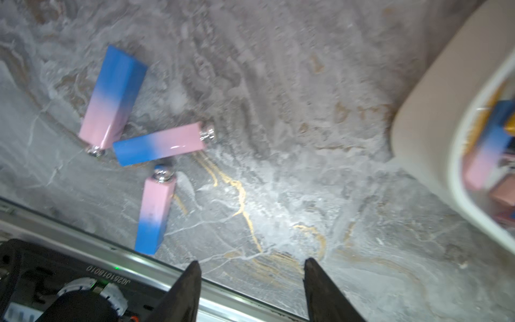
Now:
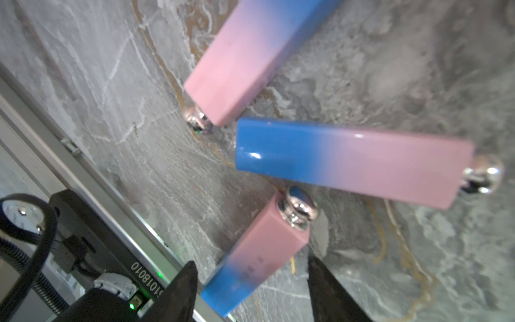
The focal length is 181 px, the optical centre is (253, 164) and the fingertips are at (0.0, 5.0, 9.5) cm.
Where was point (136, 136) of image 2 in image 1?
[60, 175]
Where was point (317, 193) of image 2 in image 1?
[174, 164]
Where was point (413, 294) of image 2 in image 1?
[236, 194]
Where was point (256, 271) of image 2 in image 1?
[154, 214]
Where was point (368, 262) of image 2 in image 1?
[213, 188]
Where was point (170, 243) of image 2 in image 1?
[109, 237]
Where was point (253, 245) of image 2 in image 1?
[147, 201]
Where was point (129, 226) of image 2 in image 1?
[75, 242]
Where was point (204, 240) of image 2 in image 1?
[130, 222]
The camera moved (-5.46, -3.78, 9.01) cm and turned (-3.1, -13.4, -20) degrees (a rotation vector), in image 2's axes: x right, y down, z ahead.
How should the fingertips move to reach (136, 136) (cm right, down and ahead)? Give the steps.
Match in image 1: (60, 175)
Lens distortion: small, but non-square pixels can throw off triangulation
Depth ~ 10.5 cm
Right of the camera = (x - centre x) * depth / focal length = (136 - 253) * 10.5 / 181 = -6.8 cm
Down from the camera = (y - centre y) * depth / focal length = (136 - 164) * 10.5 / 181 = -1.6 cm
Offset = (right, down, depth) - fingertips = (-6.8, -1.6, 10.5) - (0.0, 5.0, 9.5) = (-6.8, -6.6, 1.0) cm
Between the fingers? no
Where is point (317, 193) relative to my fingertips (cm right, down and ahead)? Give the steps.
Match in image 1: (174, 164)
Lens distortion: small
Corrected for the turn = (174, 164) rotated by (3.1, 13.4, 20) degrees = (225, 136)
Disparity in x = 225 - 317 = -92 px
Pixels from centre = 225 - 253 = -28 px
Depth = (focal length * move right - pixels from centre * move ahead) / disparity = (181 * (-5.46) - (-28) * 9.01) / (-92) = (-988.26 - (-252.28)) / (-92) = -735.98 / (-92) = 8.0 cm
Right of the camera = (x - centre x) * depth / focal length = (317 - 253) * 8.0 / 181 = 2.8 cm
Down from the camera = (y - centre y) * depth / focal length = (193 - 164) * 8.0 / 181 = 1.3 cm
Offset = (right, down, depth) - fingertips = (2.8, 1.3, 8.0) - (0.0, 5.0, 9.5) = (2.8, -3.7, -1.5) cm
Between the fingers? no
